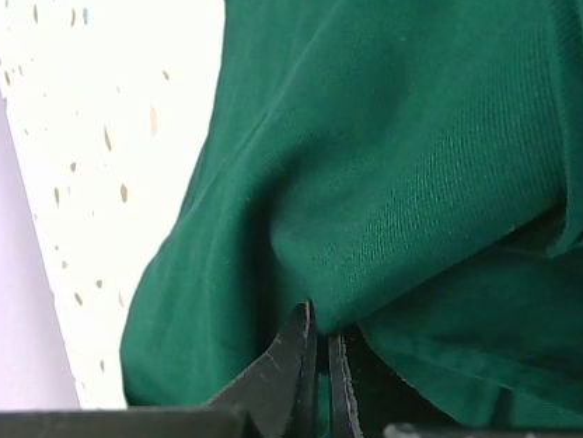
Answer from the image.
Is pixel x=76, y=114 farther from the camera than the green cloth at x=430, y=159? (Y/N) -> Y
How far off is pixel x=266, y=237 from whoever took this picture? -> About 139 millimetres from the camera.
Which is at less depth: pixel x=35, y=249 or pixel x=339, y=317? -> Pixel x=339, y=317 is the nearer one.
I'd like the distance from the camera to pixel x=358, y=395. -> The camera is 84 millimetres from pixel x=358, y=395.
